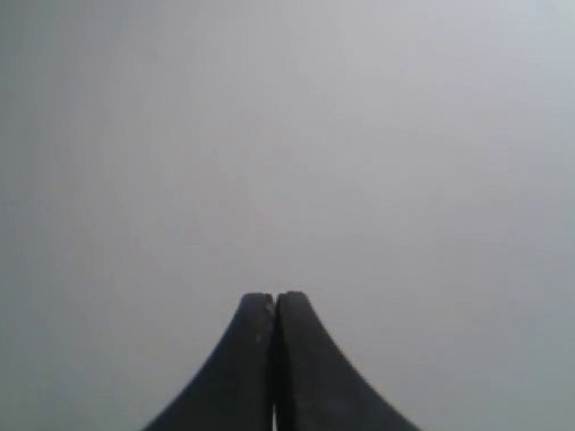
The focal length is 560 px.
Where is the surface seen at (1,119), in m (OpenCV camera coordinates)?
(-0.293, -0.099, 0.563)

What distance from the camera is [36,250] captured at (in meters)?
0.556

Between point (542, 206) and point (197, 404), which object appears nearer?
point (197, 404)

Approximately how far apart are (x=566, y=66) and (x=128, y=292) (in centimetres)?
47.2

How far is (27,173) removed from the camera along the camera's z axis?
0.559 m

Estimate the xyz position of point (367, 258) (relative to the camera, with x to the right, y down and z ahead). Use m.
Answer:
(0.076, 0.041, 0.538)

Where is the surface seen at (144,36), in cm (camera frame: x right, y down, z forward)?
(-14.6, -18.3, 55.7)

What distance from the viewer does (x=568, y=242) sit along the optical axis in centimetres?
52.8

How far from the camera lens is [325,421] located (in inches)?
2.87

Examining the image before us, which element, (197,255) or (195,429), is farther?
(197,255)

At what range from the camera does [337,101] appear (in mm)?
544

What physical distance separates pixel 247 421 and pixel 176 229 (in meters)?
0.489

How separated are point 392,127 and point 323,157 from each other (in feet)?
0.239

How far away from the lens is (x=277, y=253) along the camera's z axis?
0.543 metres

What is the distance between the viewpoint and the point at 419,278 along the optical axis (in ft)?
1.751

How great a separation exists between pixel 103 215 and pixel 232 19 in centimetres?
23.6

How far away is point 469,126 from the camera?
1.759 ft

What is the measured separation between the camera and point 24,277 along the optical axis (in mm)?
556

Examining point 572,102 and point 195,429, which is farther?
point 572,102

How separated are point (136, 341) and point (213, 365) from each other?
491 mm

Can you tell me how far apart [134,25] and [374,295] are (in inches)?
14.21
